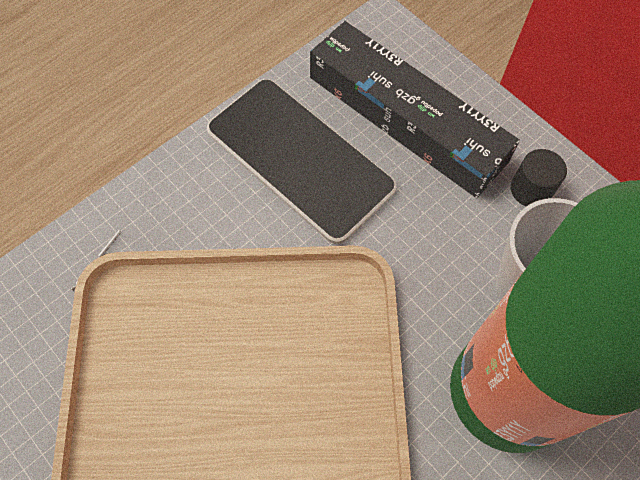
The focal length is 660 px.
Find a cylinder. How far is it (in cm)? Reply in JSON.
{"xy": [538, 176], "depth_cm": 51.5}
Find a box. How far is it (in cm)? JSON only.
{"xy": [412, 108], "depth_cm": 54.0}
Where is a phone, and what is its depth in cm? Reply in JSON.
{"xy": [302, 160], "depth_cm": 55.4}
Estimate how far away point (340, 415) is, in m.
0.473
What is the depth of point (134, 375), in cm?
48.4
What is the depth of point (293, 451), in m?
0.463
